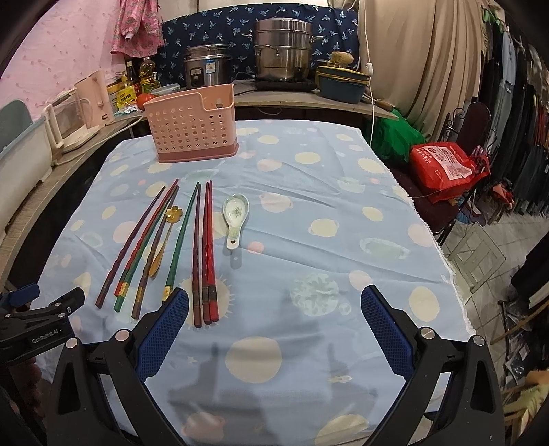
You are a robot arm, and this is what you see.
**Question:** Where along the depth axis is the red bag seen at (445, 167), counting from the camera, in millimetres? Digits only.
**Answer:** 705

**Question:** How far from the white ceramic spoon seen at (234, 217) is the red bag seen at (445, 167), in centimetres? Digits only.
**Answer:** 96.3

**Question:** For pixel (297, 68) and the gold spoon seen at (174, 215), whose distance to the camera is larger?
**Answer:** pixel (297, 68)

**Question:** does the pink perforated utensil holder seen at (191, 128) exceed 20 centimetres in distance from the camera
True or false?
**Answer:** true

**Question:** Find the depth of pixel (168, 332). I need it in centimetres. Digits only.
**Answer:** 8.3

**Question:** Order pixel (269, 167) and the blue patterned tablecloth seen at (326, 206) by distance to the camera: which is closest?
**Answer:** blue patterned tablecloth seen at (326, 206)

